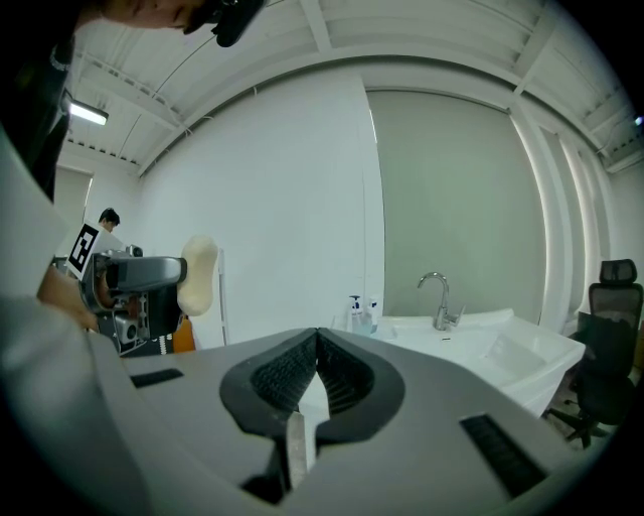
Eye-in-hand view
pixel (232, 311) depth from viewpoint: 91.2 centimeters.
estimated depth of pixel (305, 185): 79.5 centimeters.
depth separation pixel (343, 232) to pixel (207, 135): 39.6 centimeters.
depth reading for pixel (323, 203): 76.5 centimeters.
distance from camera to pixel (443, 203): 74.0 centimeters.
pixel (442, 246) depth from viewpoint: 74.4 centimeters.
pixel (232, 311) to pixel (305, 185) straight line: 92.4 centimeters.
